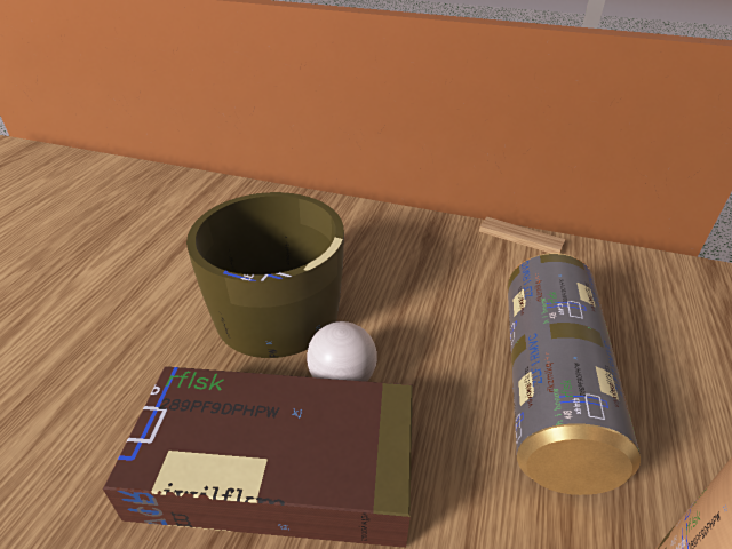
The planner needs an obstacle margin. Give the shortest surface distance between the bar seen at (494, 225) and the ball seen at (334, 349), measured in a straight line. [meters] 0.171
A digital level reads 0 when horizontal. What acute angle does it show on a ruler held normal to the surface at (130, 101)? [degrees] 0
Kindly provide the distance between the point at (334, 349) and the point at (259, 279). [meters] 0.055
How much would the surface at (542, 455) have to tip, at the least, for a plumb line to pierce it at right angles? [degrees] 90
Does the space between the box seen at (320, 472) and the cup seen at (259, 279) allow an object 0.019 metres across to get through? Yes.
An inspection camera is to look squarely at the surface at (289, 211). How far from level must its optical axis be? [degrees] 2
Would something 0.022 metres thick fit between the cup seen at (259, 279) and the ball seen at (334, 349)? No.
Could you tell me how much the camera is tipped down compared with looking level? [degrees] 39
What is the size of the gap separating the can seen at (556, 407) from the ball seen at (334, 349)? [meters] 0.075
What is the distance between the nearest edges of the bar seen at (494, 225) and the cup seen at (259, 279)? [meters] 0.141
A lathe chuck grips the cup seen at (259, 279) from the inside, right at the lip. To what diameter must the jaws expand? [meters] 0.083
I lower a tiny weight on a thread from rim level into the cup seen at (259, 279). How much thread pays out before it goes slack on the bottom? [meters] 0.063
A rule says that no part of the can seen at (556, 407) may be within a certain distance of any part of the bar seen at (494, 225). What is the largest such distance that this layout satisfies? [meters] 0.069
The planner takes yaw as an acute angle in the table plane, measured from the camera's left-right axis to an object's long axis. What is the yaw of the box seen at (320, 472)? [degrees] 5
